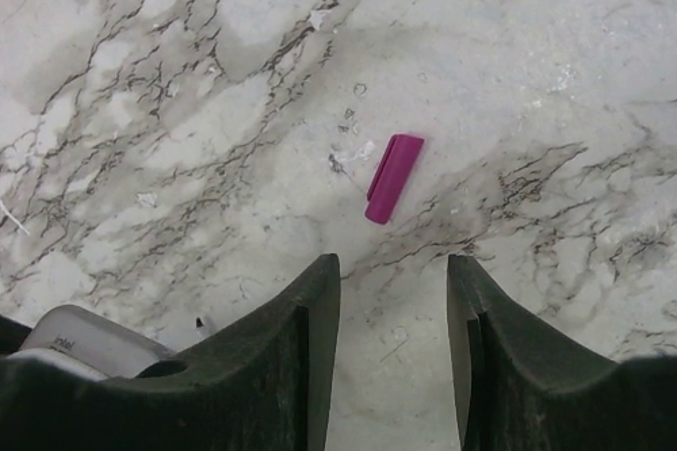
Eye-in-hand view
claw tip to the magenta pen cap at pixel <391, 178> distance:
9cm
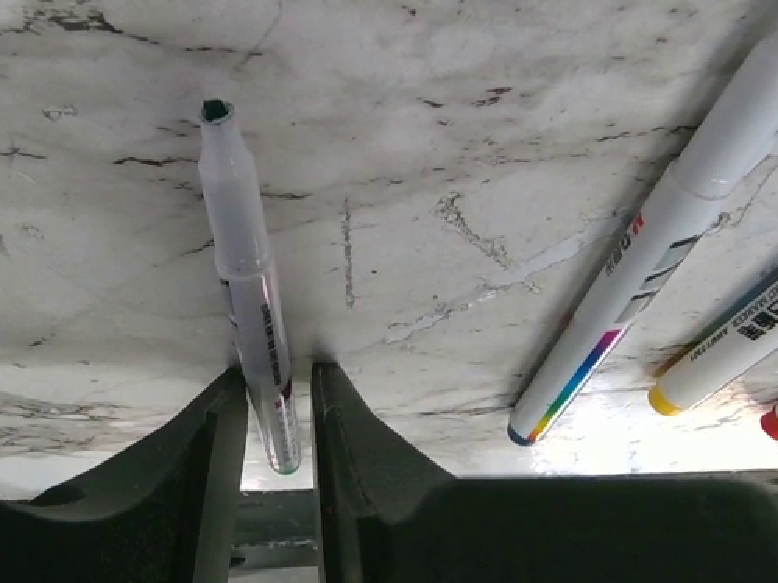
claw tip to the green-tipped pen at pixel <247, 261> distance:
5cm
